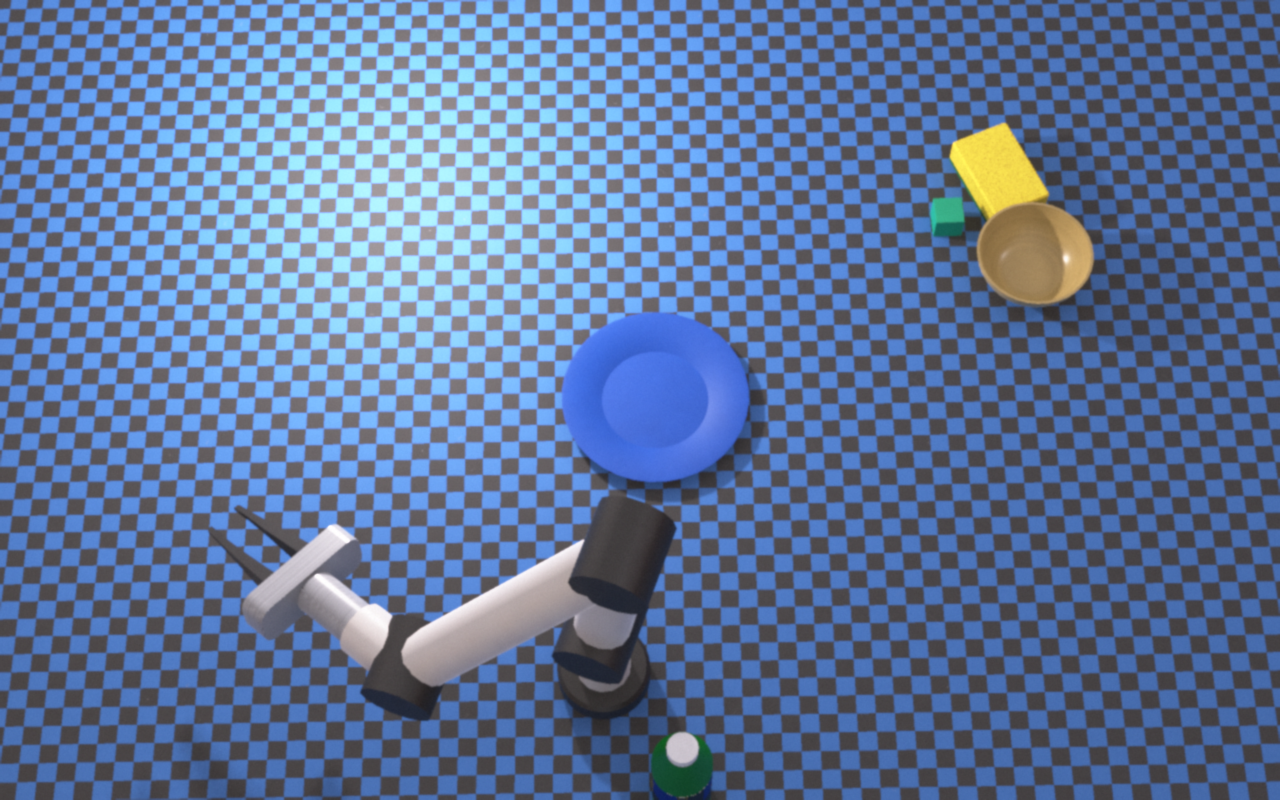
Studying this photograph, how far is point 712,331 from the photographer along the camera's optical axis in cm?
233.8

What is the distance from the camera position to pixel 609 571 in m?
1.793

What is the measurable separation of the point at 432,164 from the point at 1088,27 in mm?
806

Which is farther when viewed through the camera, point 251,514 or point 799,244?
point 799,244

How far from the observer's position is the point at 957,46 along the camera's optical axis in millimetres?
2513

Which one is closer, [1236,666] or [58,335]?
[1236,666]

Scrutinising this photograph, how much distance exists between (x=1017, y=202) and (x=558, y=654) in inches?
30.53

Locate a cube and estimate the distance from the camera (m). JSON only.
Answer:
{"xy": [947, 217], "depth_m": 2.376}

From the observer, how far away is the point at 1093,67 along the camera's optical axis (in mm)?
2498

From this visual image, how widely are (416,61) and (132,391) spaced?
528 millimetres

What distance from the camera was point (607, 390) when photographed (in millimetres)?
2320

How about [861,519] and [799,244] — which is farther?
[799,244]

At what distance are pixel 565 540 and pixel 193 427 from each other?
17.12 inches

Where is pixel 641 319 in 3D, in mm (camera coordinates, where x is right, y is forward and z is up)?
(2, 2346, 90)

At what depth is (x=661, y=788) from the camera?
202.7cm

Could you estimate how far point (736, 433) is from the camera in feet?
7.495

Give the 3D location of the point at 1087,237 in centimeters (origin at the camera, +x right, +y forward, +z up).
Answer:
(50.1, 234.3, 18.2)

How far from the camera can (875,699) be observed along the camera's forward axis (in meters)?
2.170

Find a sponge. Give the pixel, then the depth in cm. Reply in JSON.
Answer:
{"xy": [996, 171], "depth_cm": 239.5}
